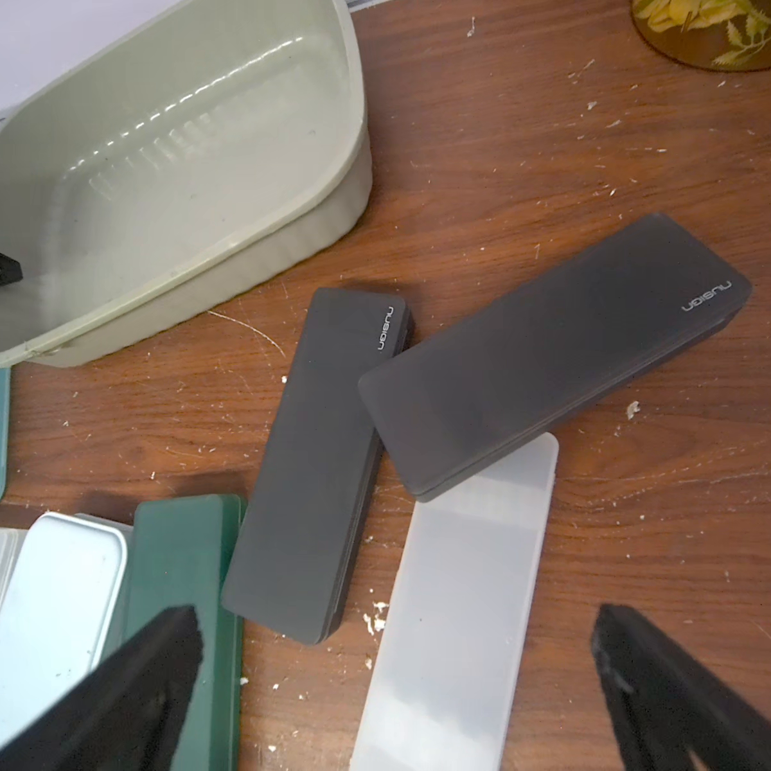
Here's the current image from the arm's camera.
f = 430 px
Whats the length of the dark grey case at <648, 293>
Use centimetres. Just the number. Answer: 18.9
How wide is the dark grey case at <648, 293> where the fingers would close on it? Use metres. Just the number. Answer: 0.069
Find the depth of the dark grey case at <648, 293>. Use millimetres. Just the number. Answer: 217
